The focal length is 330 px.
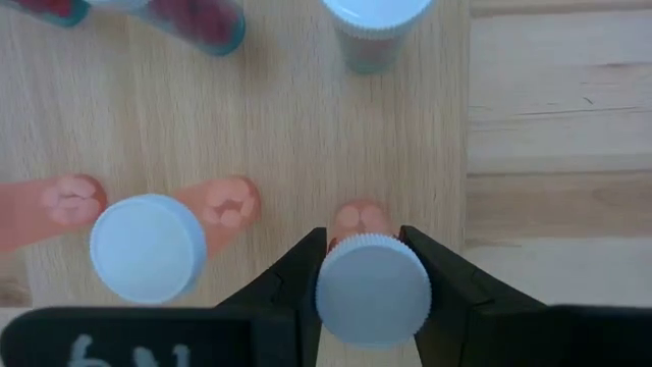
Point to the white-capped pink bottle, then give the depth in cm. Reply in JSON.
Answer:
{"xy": [372, 289], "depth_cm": 7.4}

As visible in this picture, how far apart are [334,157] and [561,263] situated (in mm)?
139

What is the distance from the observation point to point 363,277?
0.242 ft

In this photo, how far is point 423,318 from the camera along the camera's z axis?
0.075 meters

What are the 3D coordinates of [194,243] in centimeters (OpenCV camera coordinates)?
(-3.3, 1.4, 7.9)

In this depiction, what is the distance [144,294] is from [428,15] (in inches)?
5.12

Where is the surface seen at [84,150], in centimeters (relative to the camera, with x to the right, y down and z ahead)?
(-11.0, -1.6, 14.7)

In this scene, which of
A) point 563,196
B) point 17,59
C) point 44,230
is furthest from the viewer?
point 563,196

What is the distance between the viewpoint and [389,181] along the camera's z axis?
136 millimetres

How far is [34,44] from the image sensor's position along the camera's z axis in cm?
14.2

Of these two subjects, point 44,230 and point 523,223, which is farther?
point 523,223

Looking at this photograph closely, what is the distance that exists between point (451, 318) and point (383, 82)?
0.091 metres

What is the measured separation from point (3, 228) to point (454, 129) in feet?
0.531

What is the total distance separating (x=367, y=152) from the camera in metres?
0.135

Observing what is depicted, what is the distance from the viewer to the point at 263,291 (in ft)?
0.210

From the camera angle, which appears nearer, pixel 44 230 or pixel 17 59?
pixel 44 230

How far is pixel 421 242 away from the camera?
9.2 centimetres

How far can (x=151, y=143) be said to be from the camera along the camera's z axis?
144 millimetres
